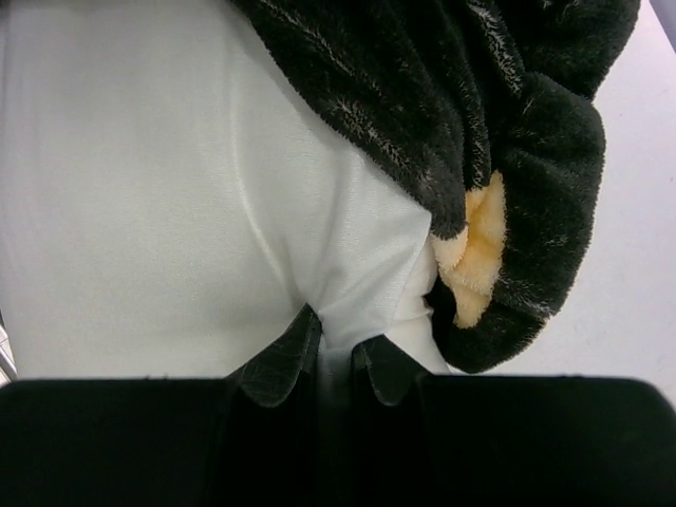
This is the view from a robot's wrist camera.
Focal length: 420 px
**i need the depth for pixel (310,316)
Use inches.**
about 4.9 in

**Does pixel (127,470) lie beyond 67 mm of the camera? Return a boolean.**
false

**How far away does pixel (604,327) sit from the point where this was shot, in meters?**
about 0.452 m

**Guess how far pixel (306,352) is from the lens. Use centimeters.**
about 9.6 cm

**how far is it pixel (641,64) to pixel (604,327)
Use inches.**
about 12.3 in

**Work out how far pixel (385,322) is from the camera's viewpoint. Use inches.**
about 4.3 in

